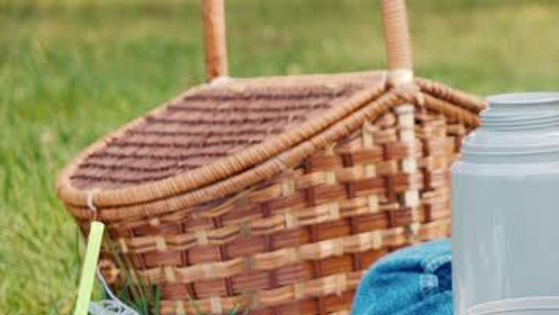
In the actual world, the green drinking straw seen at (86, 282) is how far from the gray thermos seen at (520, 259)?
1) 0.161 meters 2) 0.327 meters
2
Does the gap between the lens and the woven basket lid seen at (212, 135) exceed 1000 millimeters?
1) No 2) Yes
2
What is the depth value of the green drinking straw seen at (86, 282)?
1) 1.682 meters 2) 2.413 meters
1
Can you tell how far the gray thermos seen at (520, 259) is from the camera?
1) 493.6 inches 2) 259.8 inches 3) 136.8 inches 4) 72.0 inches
4
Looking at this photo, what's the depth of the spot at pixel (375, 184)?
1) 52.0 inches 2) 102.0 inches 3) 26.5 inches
2
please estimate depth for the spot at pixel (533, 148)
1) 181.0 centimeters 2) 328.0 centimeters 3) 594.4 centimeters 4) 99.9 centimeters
1
